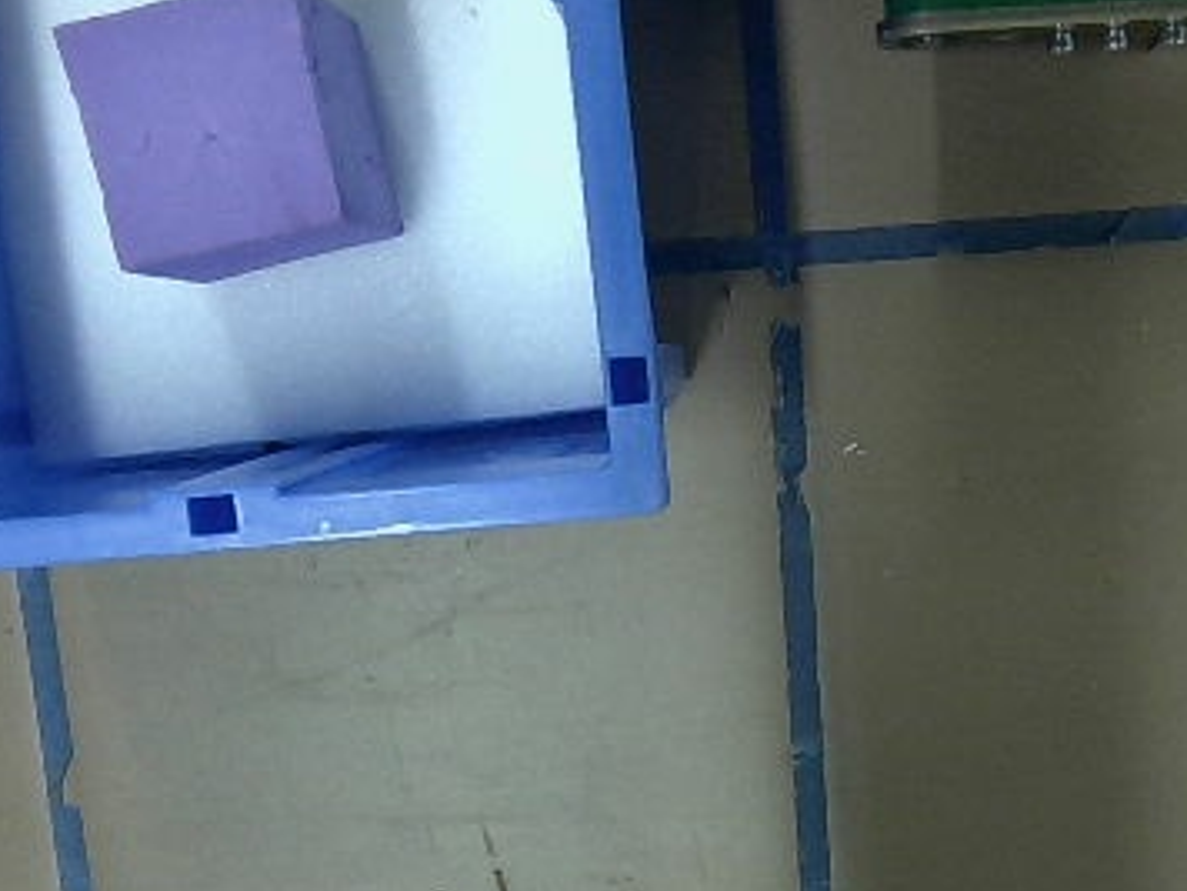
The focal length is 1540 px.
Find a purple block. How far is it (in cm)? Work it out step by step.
Pixel: (225, 95)
Edge pixels: (93, 164), (368, 96)
Apparent span = sqrt((368 - 93)**2 + (164 - 96)**2) = 283 px
Actual span ~ 7.2 cm
Depth = focal length * actual span / apparent span = 1540 * 7.2 / 283 = 39.2 cm
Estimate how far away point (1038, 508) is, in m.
0.475
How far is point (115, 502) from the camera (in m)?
0.367
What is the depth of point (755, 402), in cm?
47.1
